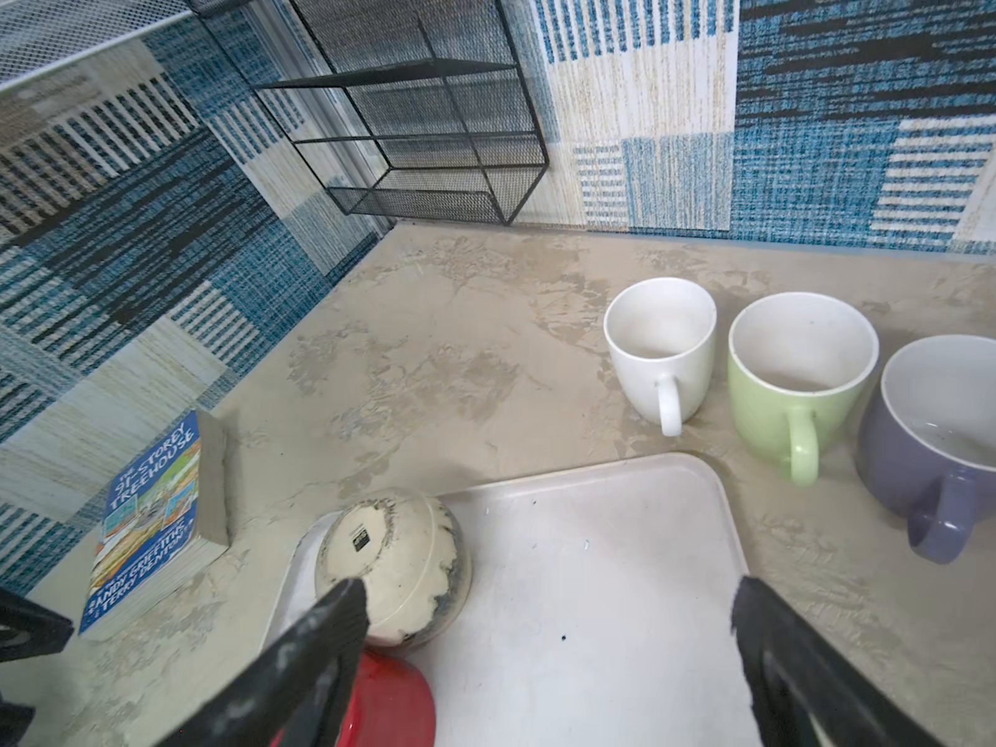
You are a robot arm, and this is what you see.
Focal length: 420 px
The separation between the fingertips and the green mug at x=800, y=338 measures 28.6 centimeters.
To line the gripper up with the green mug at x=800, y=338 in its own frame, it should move 18.4 centimeters right and 3.1 centimeters down.
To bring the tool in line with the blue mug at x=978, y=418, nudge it right.
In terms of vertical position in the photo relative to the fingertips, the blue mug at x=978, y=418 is further up.
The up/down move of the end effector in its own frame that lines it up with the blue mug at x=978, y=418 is 6.3 centimeters down.
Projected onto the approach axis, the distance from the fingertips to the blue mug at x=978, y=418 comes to 16.6 centimeters.
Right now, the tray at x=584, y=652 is 23.1 centimeters from the gripper tips.
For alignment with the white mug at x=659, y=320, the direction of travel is right.
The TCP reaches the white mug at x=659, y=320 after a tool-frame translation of 9.6 centimeters right, 3.9 centimeters down and 27.2 centimeters forward.
